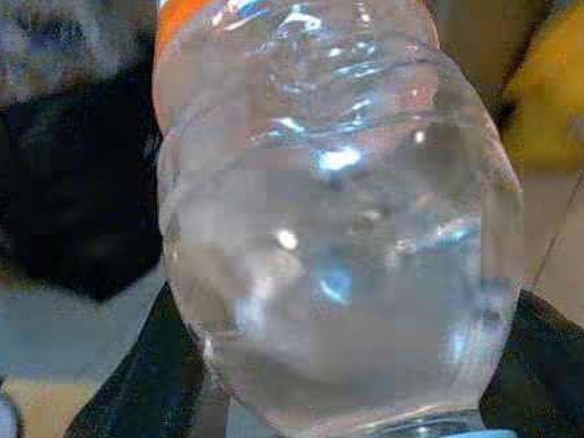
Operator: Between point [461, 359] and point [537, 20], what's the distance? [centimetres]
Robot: 105.8cm
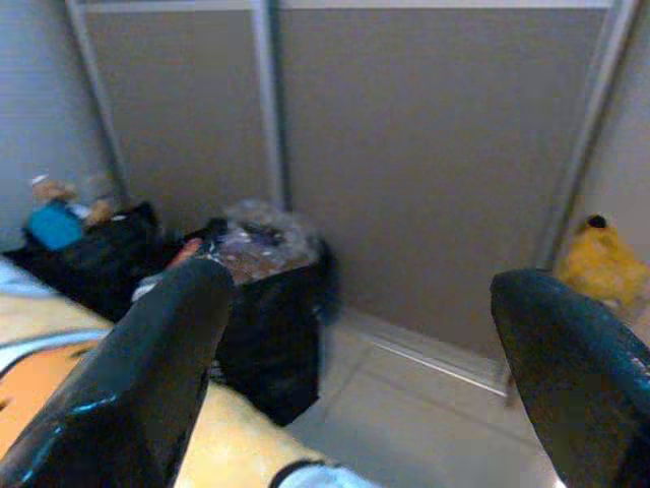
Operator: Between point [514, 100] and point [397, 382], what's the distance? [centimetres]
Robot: 65.0cm
